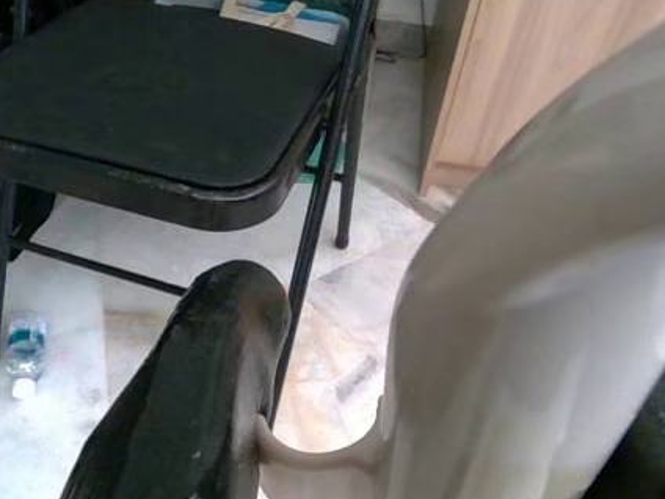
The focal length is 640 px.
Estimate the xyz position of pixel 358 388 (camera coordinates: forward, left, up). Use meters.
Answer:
(0.940, -0.037, -0.206)

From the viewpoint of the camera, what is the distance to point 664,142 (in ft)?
0.175

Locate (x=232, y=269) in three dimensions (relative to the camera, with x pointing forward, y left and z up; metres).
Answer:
(0.092, 0.015, -0.003)

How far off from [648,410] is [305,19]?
1.248 metres

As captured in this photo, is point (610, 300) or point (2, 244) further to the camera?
point (2, 244)

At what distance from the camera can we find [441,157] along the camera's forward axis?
3.994ft

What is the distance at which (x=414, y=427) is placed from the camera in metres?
0.067

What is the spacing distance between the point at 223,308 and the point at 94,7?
88.3 cm

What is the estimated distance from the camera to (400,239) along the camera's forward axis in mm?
1187

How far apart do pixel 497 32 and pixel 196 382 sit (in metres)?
1.075

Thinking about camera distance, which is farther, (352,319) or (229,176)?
(352,319)

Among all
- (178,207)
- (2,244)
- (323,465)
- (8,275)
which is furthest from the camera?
(8,275)

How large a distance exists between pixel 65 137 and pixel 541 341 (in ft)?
2.058

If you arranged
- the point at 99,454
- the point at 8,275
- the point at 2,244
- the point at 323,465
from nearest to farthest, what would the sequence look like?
the point at 99,454 → the point at 323,465 → the point at 2,244 → the point at 8,275

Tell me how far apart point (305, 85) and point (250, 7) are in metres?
0.564

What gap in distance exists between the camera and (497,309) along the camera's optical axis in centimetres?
6.3

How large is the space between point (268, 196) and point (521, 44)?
0.645 metres

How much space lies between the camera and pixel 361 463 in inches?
3.10

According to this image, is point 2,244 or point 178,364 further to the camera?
point 2,244

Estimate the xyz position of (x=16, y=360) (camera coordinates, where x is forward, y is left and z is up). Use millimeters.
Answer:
(868, 450, -157)

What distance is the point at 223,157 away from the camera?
614mm

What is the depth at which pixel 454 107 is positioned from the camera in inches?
44.89

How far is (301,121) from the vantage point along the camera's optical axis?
0.686m
